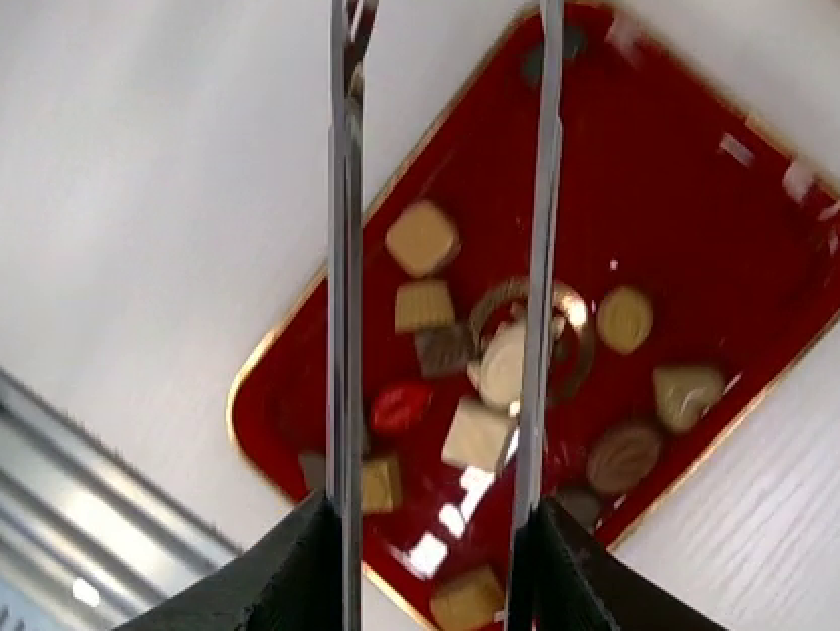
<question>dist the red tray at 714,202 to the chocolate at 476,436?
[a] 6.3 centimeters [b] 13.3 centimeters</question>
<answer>[b]</answer>
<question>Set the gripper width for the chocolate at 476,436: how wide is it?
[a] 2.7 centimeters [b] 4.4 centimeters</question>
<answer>[a]</answer>
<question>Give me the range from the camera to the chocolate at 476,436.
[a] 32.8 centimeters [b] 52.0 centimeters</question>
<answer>[a]</answer>
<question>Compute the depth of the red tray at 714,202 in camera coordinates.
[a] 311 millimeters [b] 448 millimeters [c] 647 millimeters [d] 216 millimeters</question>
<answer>[a]</answer>
